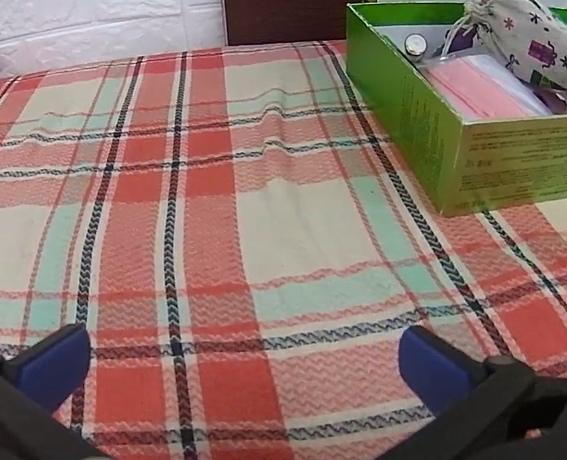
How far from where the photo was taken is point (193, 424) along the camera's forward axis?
20.1 cm

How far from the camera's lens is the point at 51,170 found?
0.343 meters

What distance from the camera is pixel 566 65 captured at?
31.4cm

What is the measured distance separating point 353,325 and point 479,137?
126 millimetres

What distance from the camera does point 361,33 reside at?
377mm

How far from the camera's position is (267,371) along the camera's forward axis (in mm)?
222

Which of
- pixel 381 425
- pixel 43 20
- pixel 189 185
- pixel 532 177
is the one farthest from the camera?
pixel 43 20

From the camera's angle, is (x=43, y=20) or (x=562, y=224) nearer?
(x=562, y=224)

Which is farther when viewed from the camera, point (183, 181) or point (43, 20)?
point (43, 20)

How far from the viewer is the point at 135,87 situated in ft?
1.476

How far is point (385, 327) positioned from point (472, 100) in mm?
168

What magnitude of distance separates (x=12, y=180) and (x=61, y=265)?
0.375 feet

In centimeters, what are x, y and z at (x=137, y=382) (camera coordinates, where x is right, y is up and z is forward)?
(-6.8, -7.2, 21.8)

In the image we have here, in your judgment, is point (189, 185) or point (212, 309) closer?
point (212, 309)

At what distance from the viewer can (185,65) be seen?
0.484m

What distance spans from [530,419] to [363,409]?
0.129 metres

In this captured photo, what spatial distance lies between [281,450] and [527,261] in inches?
7.01

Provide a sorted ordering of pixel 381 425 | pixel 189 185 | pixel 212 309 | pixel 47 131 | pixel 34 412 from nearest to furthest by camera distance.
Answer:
pixel 34 412, pixel 381 425, pixel 212 309, pixel 189 185, pixel 47 131

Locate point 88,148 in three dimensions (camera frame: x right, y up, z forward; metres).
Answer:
(-0.154, 0.065, 0.367)

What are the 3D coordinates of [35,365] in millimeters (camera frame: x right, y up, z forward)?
(-58, -33, 103)

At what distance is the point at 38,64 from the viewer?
52.5 centimetres

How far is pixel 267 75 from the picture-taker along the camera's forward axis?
1.492 feet

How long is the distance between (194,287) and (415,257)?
0.406 feet
